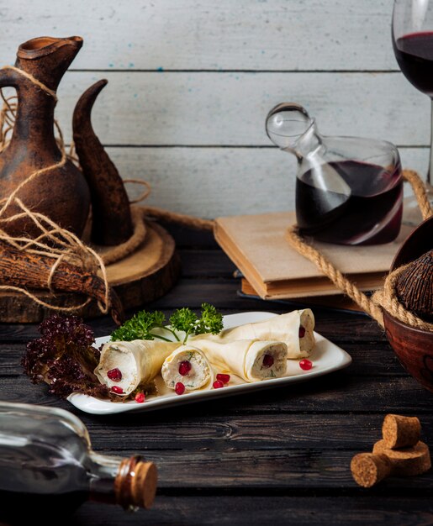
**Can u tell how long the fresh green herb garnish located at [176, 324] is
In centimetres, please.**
around 9.1 centimetres

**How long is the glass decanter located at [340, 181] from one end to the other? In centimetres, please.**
That's around 16.6 centimetres.

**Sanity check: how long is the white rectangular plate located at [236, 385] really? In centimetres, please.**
My estimate is 21.2 centimetres.

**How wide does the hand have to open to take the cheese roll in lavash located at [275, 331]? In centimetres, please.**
roughly 3.5 centimetres

